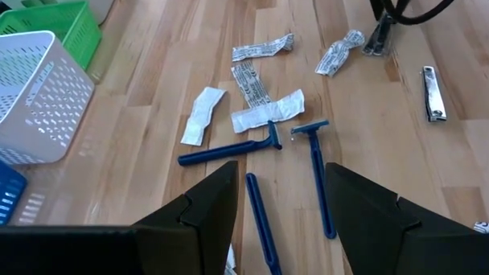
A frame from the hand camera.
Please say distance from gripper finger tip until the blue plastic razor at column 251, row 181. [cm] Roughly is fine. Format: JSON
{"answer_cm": 15}
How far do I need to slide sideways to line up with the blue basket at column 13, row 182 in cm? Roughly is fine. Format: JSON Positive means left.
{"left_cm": 29}
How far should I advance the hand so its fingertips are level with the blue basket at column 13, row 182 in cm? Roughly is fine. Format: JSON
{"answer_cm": 16}
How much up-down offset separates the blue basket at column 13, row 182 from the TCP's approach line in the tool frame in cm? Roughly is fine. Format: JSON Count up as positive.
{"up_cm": -10}
